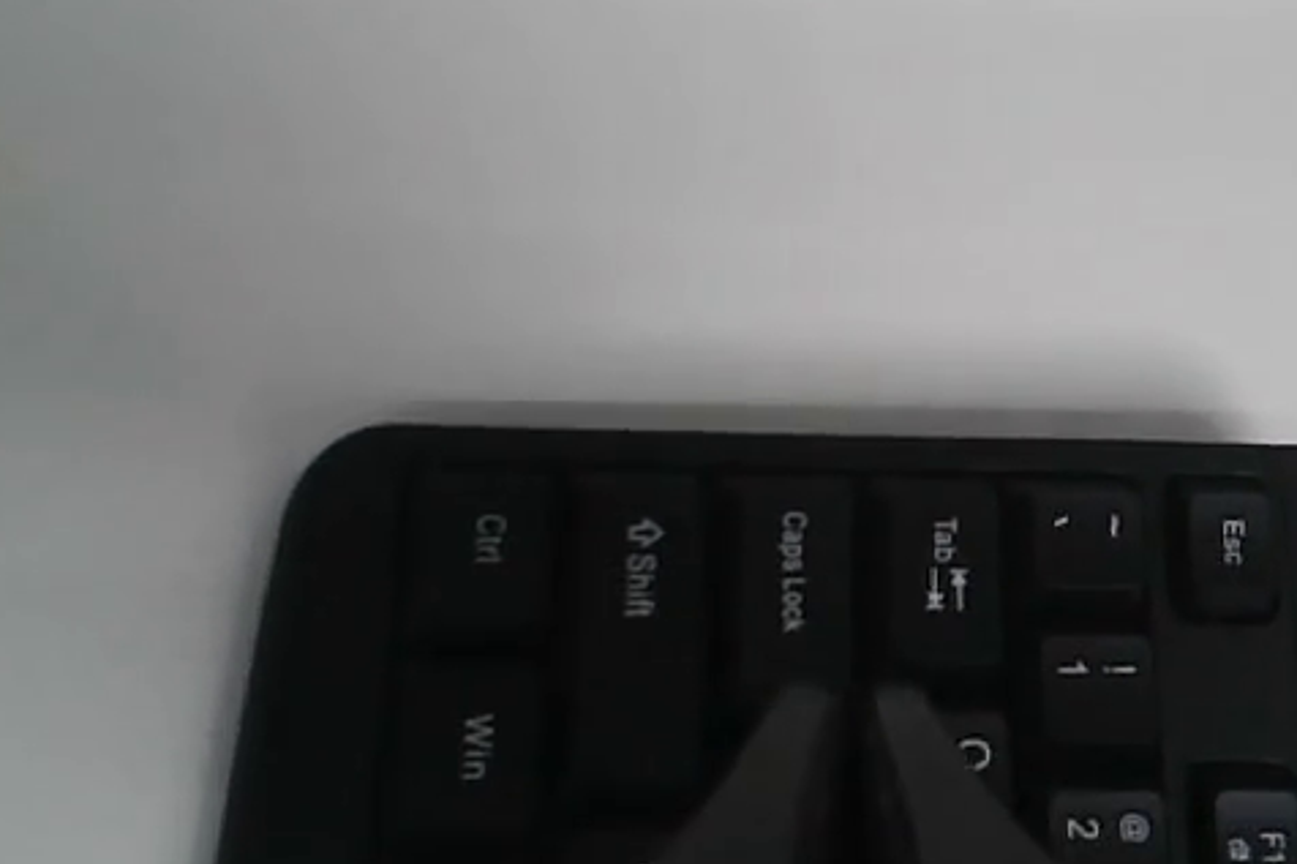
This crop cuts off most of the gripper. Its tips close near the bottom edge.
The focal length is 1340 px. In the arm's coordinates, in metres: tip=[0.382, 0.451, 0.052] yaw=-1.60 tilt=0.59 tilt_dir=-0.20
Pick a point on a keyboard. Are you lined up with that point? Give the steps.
Keyboard: pixel (527, 633)
Going straight down, the gripper lands at: (779, 831)
Error right in the image ≈ -0.033 m
Error up in the image ≈ 0.023 m
Image right, in the arm's axes = (cos(yaw), sin(yaw)) = (cos(-1.60), sin(-1.60)) = (-0.029, -1.000)
Image up, in the arm's axes = (-sin(yaw), cos(yaw)) = (1.000, -0.029)
Move = error right × image right + error up × image up = -0.033 × (-0.029, -1.000) + 0.023 × (1.000, -0.029) = (0.024, 0.032) m
New position = tip + move = (0.382, 0.451) + (0.024, 0.032) = (0.406, 0.483) m
Length of the move = √(0.024² + 0.032²) = 0.040 m
Lined up (within 0.02 m)? 0.040 ≥ 0.02, so no
